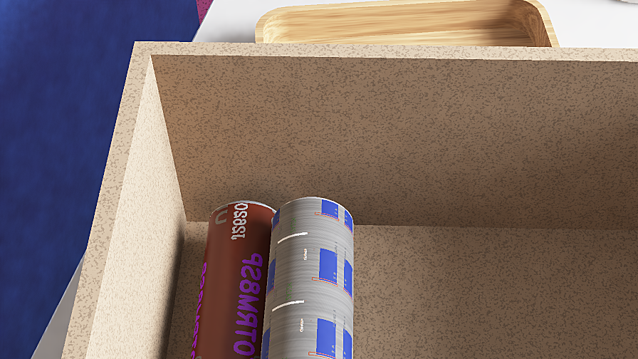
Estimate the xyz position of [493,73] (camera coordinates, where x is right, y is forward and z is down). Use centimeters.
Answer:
(10.2, 52.1, -6.2)

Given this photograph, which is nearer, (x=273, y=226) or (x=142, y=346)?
(x=142, y=346)

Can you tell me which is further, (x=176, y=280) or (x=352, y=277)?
(x=176, y=280)

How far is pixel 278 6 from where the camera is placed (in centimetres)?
79.9

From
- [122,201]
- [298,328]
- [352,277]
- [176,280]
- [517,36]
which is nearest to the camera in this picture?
[122,201]

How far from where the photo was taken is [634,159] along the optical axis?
22.77 inches

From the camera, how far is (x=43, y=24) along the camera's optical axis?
1.232 metres

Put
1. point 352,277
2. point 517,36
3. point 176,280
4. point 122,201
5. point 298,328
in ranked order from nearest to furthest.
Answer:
point 122,201 < point 298,328 < point 352,277 < point 176,280 < point 517,36

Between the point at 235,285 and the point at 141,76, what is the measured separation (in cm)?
14.2

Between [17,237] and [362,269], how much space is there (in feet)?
2.642

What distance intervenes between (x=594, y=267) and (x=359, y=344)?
17.5 cm

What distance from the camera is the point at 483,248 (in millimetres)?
631

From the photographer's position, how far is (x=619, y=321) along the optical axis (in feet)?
1.950

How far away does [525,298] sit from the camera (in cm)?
60.6

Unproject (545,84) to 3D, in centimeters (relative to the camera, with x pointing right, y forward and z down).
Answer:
(13.4, 52.7, -5.6)

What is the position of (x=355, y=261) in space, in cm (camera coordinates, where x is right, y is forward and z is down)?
(2.6, 62.6, 5.7)

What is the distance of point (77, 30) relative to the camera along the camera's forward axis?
4.380ft

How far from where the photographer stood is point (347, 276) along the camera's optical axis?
1.754ft

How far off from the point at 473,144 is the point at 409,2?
0.709ft

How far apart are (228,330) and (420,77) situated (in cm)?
18.9

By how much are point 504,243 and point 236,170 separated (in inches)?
7.79

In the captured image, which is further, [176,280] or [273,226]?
[176,280]

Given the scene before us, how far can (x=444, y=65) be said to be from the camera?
0.517 m
